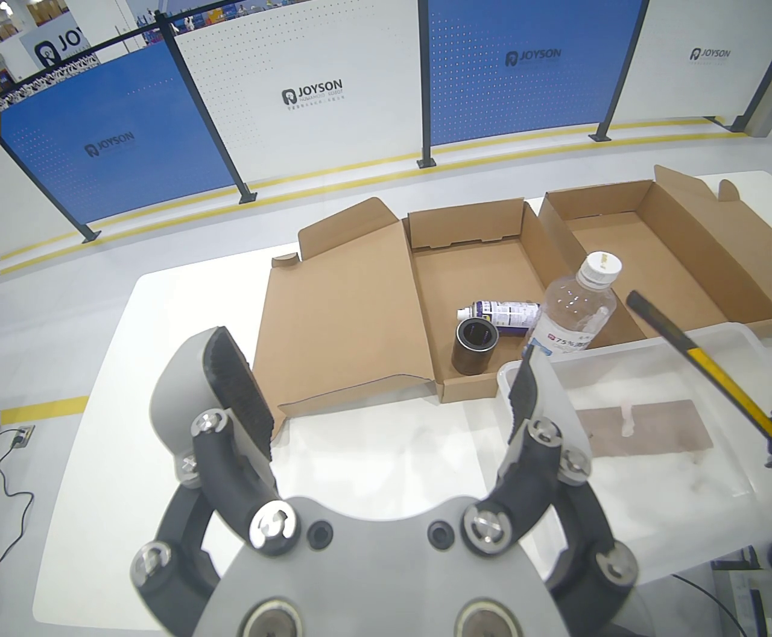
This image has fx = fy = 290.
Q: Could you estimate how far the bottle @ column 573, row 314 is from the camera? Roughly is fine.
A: 281 mm
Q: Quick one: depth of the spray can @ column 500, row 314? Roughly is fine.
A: 399 mm
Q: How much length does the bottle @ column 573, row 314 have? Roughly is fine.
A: 112 mm
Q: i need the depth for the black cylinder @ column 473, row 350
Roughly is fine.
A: 344 mm
